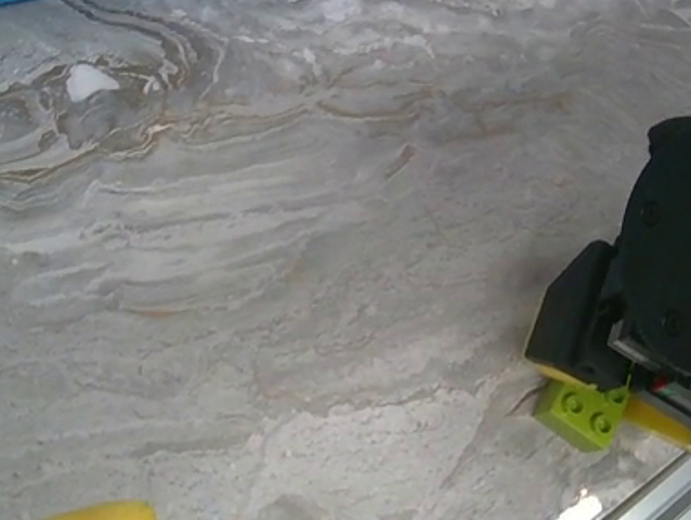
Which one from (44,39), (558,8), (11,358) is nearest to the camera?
(11,358)

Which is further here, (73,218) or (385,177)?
(385,177)

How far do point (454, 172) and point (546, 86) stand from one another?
0.083 metres

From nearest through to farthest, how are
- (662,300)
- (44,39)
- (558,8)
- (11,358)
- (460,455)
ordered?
1. (662,300)
2. (11,358)
3. (460,455)
4. (44,39)
5. (558,8)

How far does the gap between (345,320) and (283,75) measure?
127 millimetres

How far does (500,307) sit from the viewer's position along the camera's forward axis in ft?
1.125

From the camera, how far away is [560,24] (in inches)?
16.14

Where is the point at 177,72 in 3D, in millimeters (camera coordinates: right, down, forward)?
(-78, -89, 349)

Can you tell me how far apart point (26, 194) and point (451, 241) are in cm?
19.0

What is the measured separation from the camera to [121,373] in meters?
0.300

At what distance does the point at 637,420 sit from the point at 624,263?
6.77 inches

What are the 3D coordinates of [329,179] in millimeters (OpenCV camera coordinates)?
(-7, -38, 347)

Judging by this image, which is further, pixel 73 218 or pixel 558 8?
pixel 558 8

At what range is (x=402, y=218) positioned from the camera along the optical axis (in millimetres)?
348

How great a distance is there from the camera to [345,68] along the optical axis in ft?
1.211

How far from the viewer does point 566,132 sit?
0.385m

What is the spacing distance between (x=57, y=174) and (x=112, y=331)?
2.91 inches

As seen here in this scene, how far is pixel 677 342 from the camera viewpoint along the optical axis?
158 millimetres

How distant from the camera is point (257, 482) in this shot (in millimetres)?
296

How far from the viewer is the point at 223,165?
33.8 centimetres

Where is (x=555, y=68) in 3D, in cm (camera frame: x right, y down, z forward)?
(11.9, -10.9, 39.8)

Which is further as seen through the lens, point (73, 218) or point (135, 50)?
point (135, 50)

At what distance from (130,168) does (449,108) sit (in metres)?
0.161
